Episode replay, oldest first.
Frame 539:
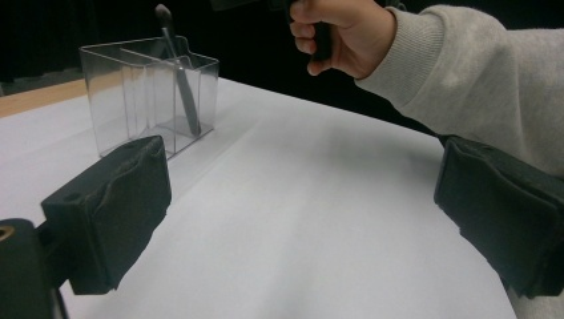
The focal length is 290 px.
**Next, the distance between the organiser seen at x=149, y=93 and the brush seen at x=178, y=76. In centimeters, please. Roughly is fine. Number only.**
4

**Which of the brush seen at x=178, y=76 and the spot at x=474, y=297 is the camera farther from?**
brush seen at x=178, y=76

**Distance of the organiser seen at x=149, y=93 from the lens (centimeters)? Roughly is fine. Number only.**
24

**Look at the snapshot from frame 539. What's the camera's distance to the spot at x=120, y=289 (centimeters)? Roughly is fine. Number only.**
17

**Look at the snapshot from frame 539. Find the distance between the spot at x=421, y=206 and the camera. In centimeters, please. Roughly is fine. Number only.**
30

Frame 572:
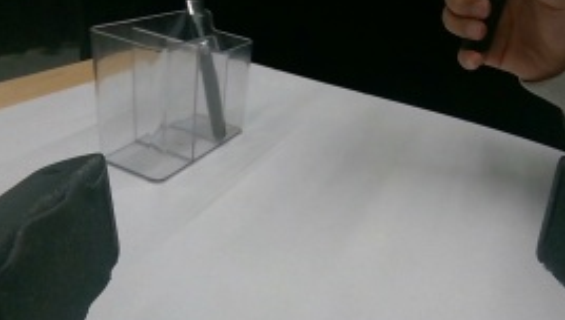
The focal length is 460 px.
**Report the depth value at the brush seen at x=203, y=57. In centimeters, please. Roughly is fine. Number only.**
34

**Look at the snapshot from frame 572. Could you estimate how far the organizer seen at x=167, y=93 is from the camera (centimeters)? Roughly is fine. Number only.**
32

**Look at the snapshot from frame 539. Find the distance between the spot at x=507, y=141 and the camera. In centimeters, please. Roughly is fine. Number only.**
29

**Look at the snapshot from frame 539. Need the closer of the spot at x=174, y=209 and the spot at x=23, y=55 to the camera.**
spot at x=174, y=209

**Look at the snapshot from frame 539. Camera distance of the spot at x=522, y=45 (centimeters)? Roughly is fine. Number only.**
27

